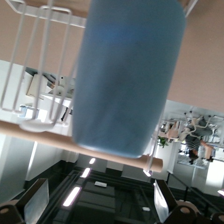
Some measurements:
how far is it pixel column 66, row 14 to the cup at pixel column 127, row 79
It's about 17.8 centimetres.
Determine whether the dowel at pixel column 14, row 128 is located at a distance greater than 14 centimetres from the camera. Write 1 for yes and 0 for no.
1
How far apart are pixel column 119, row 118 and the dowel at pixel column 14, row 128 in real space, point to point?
I get 11.2 centimetres.
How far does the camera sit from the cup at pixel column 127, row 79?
It's roughly 12.7 centimetres from the lens.
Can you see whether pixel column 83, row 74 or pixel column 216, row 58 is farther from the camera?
Pixel column 216, row 58, I'd say.
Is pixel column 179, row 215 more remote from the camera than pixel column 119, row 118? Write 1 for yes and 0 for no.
0
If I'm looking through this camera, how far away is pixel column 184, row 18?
14.0 centimetres from the camera.
